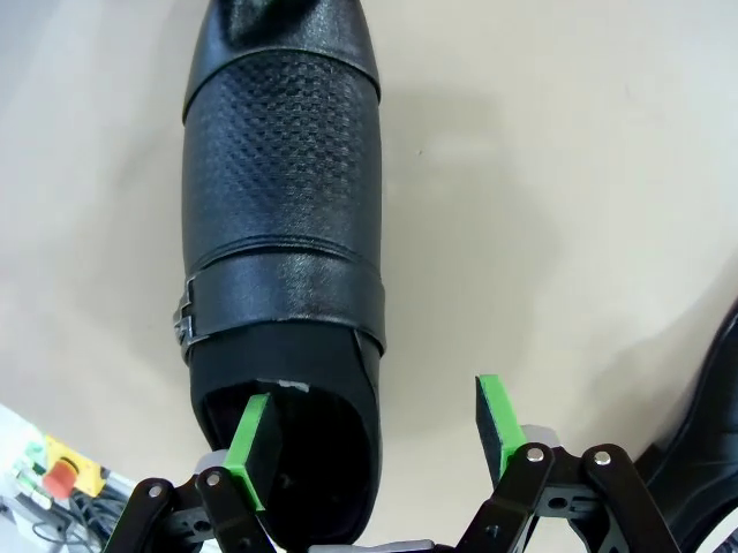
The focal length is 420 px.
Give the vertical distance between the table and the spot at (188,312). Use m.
0.077
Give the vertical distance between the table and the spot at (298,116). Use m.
0.053
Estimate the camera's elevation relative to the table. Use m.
0.200
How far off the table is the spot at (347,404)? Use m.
0.098
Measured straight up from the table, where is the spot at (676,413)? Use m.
0.000
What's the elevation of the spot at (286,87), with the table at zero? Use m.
0.049
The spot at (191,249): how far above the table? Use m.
0.064
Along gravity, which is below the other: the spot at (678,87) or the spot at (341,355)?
spot at (678,87)
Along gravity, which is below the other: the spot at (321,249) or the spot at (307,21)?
spot at (307,21)
